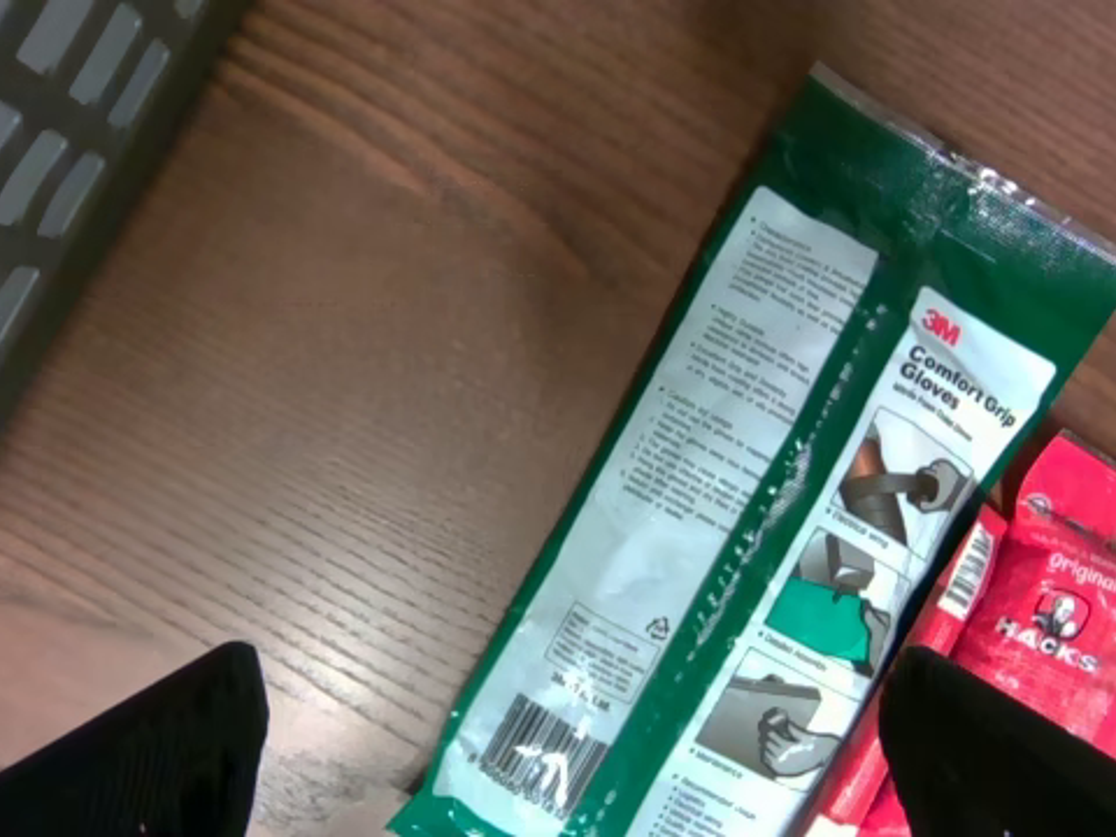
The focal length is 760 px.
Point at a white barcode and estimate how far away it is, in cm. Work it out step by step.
Location: (540, 759)
Edges: (495, 730), (585, 784)
Apparent size = √((585 − 495)² + (784 − 730)²) = 105 px
Real size ≈ 3.6 cm
Distance = focal length × real size / apparent size = 760 × 3.6 / 105 = 26.1 cm
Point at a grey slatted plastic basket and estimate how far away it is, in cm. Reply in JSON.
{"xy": [1, 103], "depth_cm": 15.9}
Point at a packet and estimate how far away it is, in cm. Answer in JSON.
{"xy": [896, 303], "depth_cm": 26.4}
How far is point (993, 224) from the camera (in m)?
0.271
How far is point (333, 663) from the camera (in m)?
0.272
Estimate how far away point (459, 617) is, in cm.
27.4
